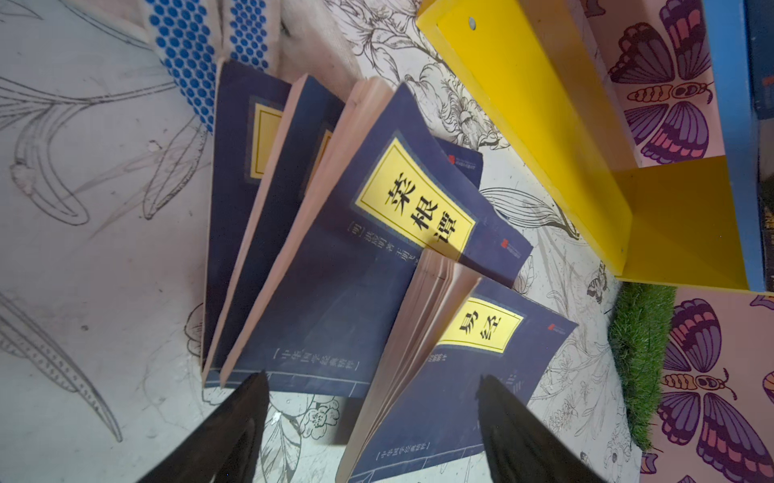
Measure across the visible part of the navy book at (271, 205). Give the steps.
Actual span ≈ 11.3 cm
Endpoints: (207, 356), (322, 86)
Span in pixels = √((322 − 207)² + (356 − 86)²) = 293 px
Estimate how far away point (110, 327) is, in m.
0.11
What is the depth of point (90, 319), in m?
0.11
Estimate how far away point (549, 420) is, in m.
0.32
